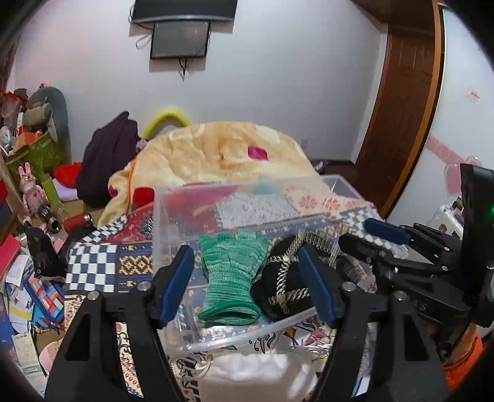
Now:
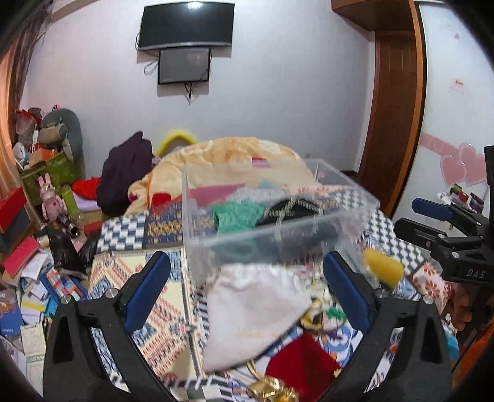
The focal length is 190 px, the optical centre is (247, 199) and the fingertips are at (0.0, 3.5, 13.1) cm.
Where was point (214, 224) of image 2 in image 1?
[203, 269]
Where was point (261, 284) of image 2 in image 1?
[265, 377]
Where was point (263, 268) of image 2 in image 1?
[267, 359]
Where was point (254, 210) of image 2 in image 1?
[255, 251]
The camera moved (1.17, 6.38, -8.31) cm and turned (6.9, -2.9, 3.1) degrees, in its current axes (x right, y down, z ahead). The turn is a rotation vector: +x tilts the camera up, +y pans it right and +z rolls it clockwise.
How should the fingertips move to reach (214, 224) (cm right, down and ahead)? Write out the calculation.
Same point in image 1: (203, 269)
Lens distortion: small
Without the rotation = (203, 269) rotated by (-6.9, 2.9, -3.1) degrees = (216, 298)
Disparity in y = 298 - 224 = 74 px
Pixels from centre = 298 - 199 = 99 px
Depth = (focal length * move down - pixels from centre * move ahead) / disparity = (190 * 6.38 - 99 * (-8.31)) / 74 = (1212.2 - (-822.69)) / 74 = 2034.89 / 74 = 27.5 cm
Right of the camera = (x - centre x) * depth / focal length = (214 - 247) * 27.5 / 190 = -4.8 cm
Down from the camera = (y - centre y) * depth / focal length = (224 - 199) * 27.5 / 190 = 3.6 cm
From the fingertips = (right, down, depth) - fingertips = (-4.8, 3.6, 27.5) - (0.0, 3.5, 13.1) = (-4.8, 0.1, 14.4) cm
Between the fingers? no
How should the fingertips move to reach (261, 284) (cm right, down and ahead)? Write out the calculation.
Same point in image 1: (265, 377)
Lens distortion: too large to triangulate
Depth by eye: about 15.9 cm
Right of the camera: about 1.3 cm
Down from the camera: about 7.6 cm
From the fingertips = (right, down, depth) - fingertips = (1.3, 7.6, 15.9) - (0.0, 3.5, 13.1) = (1.3, 4.1, 2.8) cm
Between the fingers? no
